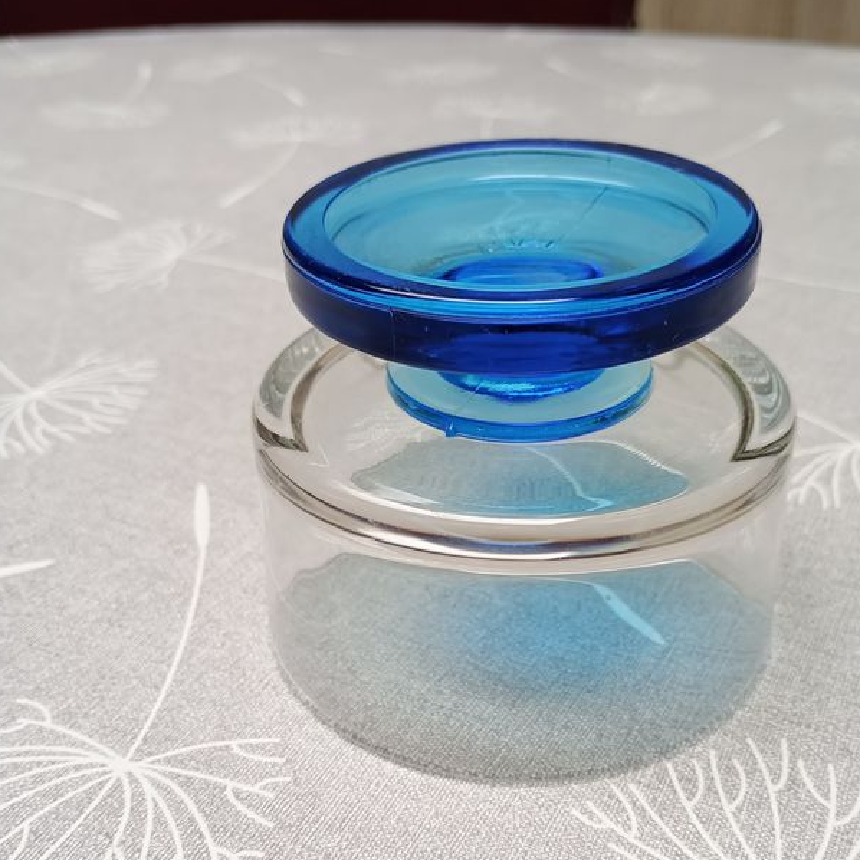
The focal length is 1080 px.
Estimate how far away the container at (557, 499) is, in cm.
18.9
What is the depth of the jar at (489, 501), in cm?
18.9
